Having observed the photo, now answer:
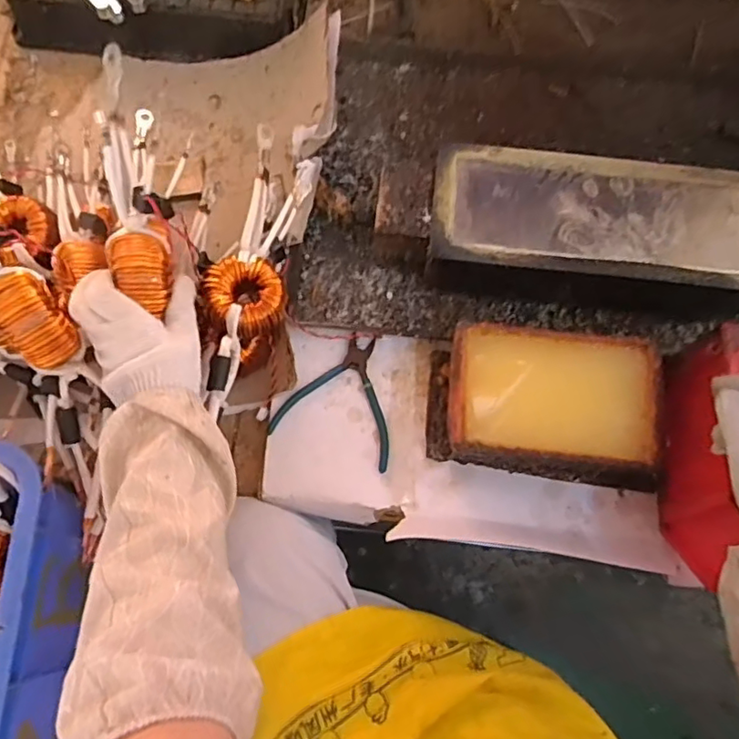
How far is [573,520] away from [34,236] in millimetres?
607

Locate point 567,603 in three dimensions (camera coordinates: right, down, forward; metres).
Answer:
(0.411, 0.490, 1.189)

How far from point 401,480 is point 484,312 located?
21.2 cm

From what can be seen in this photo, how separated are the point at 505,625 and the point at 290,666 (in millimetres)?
895

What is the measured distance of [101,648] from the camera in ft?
1.008

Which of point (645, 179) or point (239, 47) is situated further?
point (239, 47)

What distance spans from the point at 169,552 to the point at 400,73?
26.15 inches

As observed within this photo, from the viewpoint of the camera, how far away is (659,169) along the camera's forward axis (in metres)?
0.636

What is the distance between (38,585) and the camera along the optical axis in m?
0.464

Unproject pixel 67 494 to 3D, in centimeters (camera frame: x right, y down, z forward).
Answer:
(-30.9, 12.8, 57.7)

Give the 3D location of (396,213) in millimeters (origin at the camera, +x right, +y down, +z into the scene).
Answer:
(27, -158, 614)

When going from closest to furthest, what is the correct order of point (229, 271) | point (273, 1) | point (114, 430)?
1. point (114, 430)
2. point (229, 271)
3. point (273, 1)

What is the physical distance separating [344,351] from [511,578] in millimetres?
825

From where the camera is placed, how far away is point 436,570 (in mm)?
1239

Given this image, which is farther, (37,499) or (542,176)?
(542,176)

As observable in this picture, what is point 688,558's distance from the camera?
0.522m

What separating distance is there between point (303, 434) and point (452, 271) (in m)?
0.255

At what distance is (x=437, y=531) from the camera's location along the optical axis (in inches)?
20.71

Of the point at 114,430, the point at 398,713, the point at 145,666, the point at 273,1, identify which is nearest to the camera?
the point at 145,666

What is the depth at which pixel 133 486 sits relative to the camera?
0.397 m

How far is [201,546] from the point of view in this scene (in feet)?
1.233

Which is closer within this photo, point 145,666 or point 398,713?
point 145,666

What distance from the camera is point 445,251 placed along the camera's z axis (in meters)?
0.590
